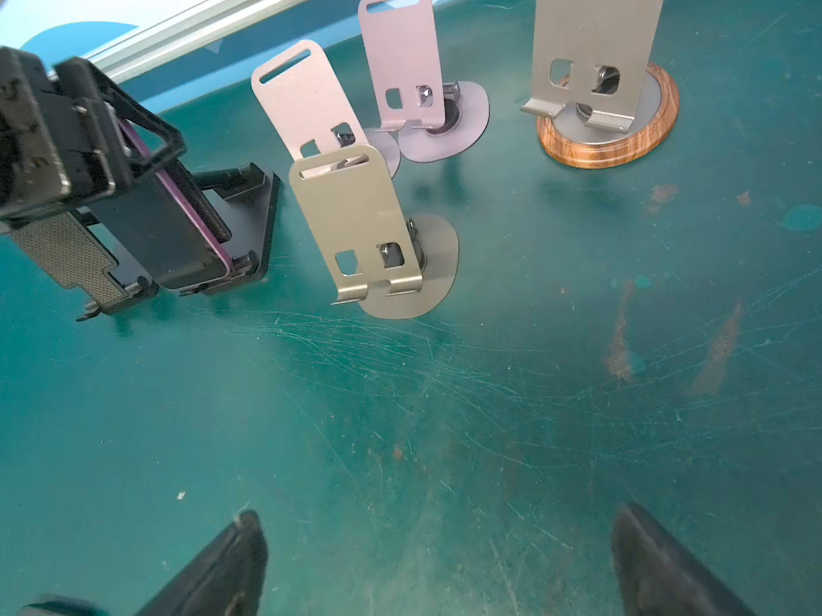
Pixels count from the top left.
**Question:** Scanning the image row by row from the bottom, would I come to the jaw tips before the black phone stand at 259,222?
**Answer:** yes

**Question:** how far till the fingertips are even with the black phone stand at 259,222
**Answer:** 29.4 centimeters

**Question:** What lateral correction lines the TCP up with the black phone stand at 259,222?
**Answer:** 15.1 centimeters left

